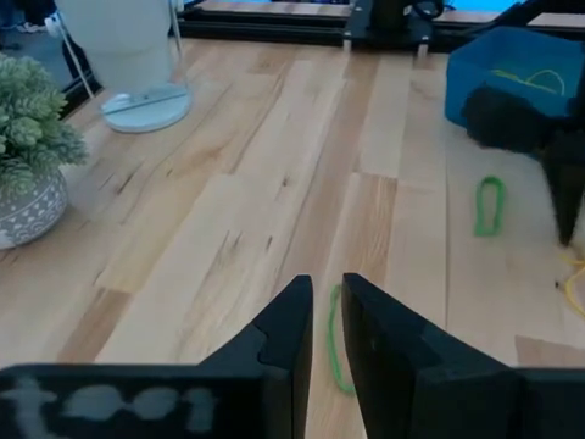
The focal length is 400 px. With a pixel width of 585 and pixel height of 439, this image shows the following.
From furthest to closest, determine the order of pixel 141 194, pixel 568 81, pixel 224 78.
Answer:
pixel 224 78
pixel 568 81
pixel 141 194

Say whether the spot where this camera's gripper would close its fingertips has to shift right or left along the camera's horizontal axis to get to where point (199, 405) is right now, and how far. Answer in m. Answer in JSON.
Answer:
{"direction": "left", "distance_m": 0.019}

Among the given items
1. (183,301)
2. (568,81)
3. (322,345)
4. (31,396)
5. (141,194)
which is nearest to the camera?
(31,396)

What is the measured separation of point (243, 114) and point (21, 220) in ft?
0.843

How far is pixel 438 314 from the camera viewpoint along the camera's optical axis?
0.270m

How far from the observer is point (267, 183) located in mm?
377

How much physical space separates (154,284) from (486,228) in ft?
0.882

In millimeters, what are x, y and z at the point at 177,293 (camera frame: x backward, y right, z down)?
(-291, -85, 55)

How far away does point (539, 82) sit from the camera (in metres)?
0.450

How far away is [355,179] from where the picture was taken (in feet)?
1.227

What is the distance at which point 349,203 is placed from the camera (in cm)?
35.2

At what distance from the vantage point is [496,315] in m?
0.266

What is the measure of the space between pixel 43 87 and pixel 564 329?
434 mm

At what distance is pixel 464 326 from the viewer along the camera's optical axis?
0.262 m

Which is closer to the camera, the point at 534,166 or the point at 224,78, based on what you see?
the point at 534,166

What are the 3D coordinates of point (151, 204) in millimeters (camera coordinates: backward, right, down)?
(-363, -129, -14)

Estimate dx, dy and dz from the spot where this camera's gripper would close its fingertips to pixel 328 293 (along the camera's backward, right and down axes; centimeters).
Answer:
(-17.6, 1.5, 3.3)

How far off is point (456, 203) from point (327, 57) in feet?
1.076

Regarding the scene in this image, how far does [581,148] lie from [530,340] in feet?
0.423

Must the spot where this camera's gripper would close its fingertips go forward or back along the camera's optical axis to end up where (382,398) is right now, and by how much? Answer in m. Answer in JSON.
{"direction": "back", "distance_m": 0.036}

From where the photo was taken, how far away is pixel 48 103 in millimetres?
297

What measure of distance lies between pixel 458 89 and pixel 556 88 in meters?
0.129

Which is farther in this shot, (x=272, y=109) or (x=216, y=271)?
(x=272, y=109)

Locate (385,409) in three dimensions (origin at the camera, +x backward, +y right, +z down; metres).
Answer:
(-0.071, 0.017, 0.034)

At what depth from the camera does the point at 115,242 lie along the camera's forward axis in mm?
331

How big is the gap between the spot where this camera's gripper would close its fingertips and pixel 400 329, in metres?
0.039

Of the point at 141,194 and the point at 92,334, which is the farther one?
the point at 141,194
